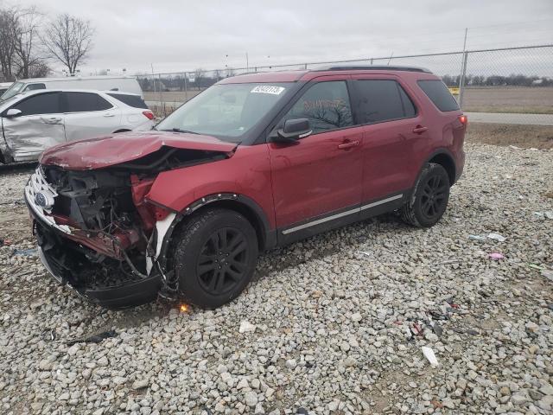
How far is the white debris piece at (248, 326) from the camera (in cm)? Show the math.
Opposite edges: (238, 328), (256, 328)
Actual span ≈ 13.3 cm
Span in the image = 256 - 238 = 18 px
Focal length ≈ 410 px
Depth = focal length * actual span / span in the image = 410 * 13.3 / 18 = 302.9 cm
